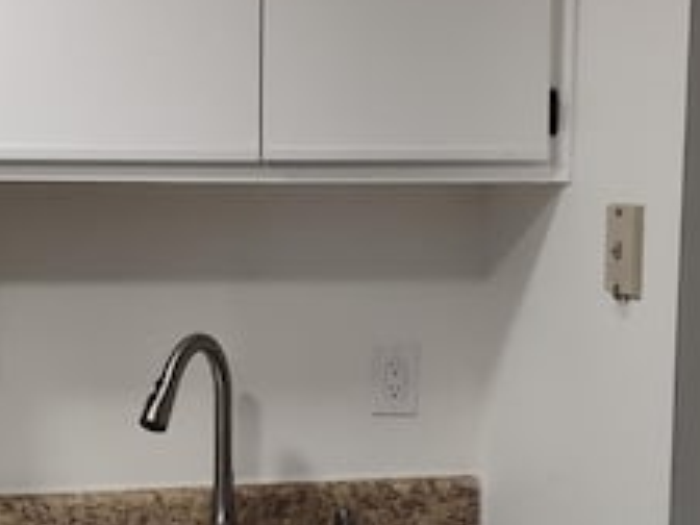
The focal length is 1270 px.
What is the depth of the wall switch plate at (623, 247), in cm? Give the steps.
Endpoints: (625, 203), (623, 302)
Actual size: about 12.6 cm
Size in the image = sqrt((625 - 623)^2 + (302 - 203)^2) = 99 px
Depth = focal length * actual size / size in the image = 1270 * 12.6 / 99 = 161.6 cm
